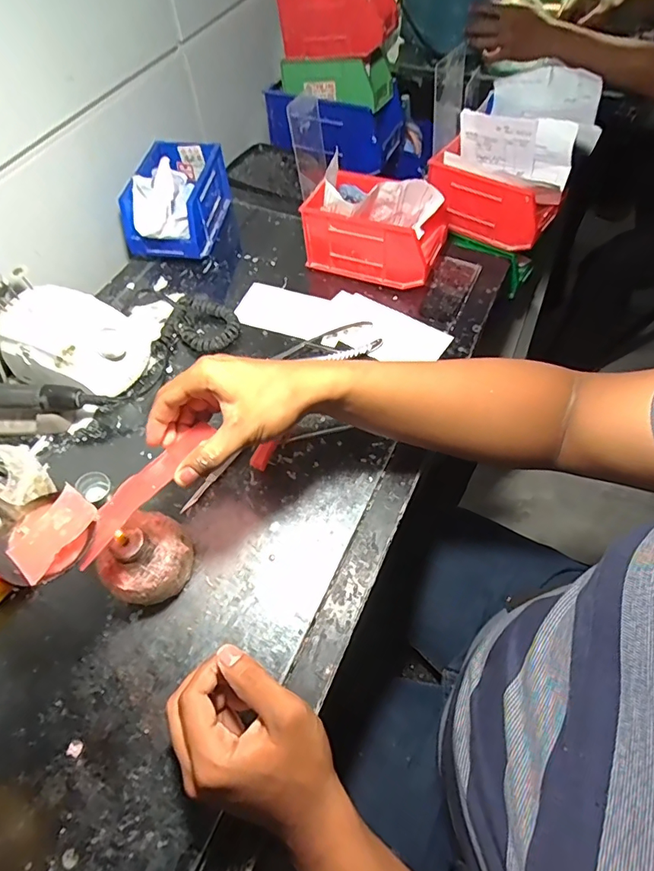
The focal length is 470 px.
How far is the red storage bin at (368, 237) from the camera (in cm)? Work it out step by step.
Edge pixels: (303, 229), (448, 229)
True size ≈ 19.2 cm
Size in pixels = 448 - 303 = 145 px
Depth = focal length * true size / size in pixels = 470 * 19.2 / 145 = 62.2 cm
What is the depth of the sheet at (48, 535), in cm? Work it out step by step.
Edge pixels: (0, 578), (95, 508)
True size ≈ 8.7 cm
Size in pixels = sqrt((95 - 0)^2 + (578 - 508)^2) = 118 px
Depth = focal length * true size / size in pixels = 470 * 8.7 / 118 = 34.7 cm
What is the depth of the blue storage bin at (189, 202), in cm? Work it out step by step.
Edge pixels: (174, 142), (174, 259)
True size ≈ 16.6 cm
Size in pixels = 259 - 142 = 117 px
Depth = focal length * true size / size in pixels = 470 * 16.6 / 117 = 66.7 cm
